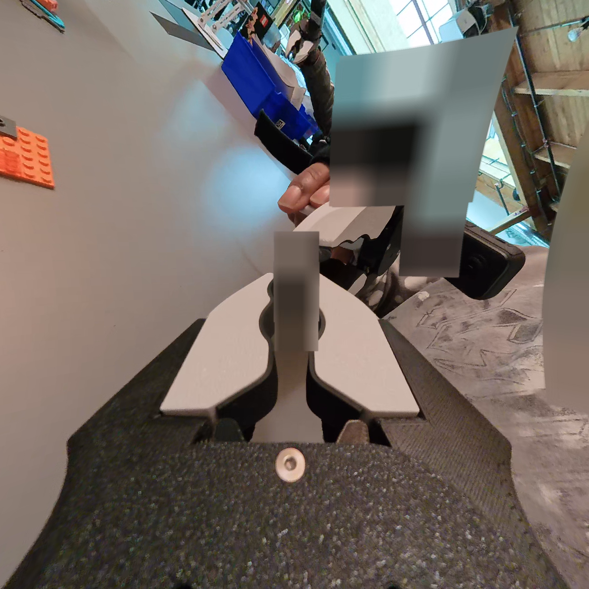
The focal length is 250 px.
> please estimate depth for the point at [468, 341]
around 28.0 cm
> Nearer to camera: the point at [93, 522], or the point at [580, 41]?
the point at [93, 522]
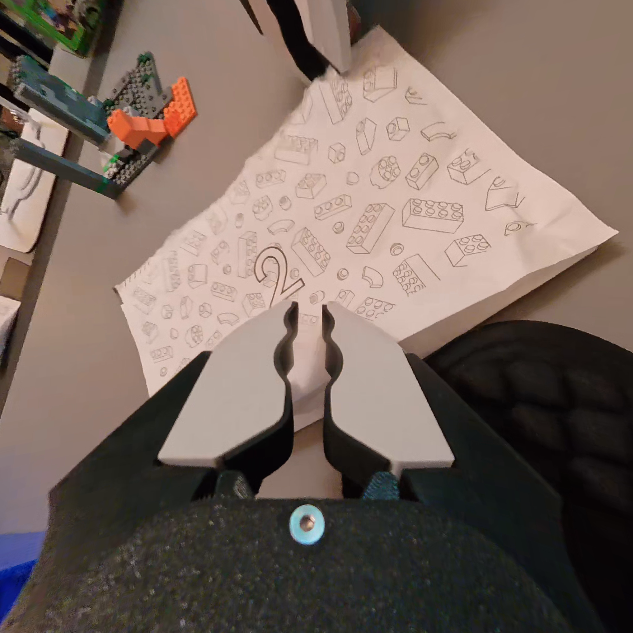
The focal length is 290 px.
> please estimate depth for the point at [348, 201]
around 16.9 cm
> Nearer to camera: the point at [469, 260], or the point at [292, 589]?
the point at [292, 589]
